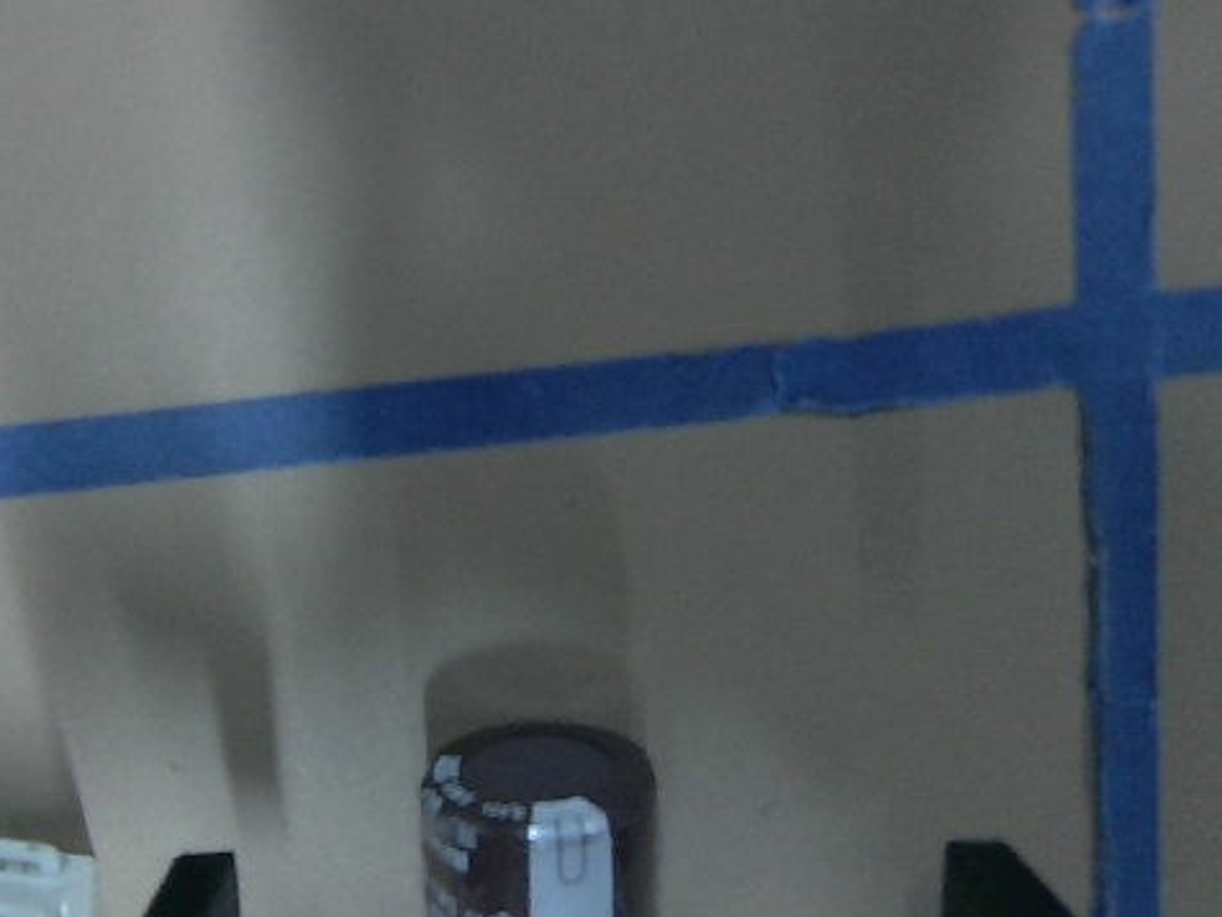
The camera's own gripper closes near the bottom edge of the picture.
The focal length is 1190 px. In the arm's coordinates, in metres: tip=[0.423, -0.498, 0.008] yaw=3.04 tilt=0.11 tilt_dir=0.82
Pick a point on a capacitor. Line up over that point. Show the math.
Capacitor: pixel (535, 884)
Going straight down, the gripper lands at: (581, 877)
Gap right in the picture ≈ -0.006 m
Gap up in the picture ≈ 0.010 m
Picture right, in the arm's axes = (cos(yaw), sin(yaw)) = (cos(3.04), sin(3.04)) = (-0.995, 0.101)
Picture up, in the arm's axes = (-sin(yaw), cos(yaw)) = (-0.101, -0.995)
Move = gap right * picture right + gap up * picture up = -0.006 * (-0.995, 0.101) + 0.010 * (-0.101, -0.995) = (0.005, -0.011) m
Goal = tip + move = (0.423, -0.498) + (0.005, -0.011) = (0.428, -0.509) m
Distance to move = sqrt(0.005^2 + (-0.011)^2) = 0.012 m
Lined up to begin with (within 0.02 m)? 0.012 < 0.02, so yes
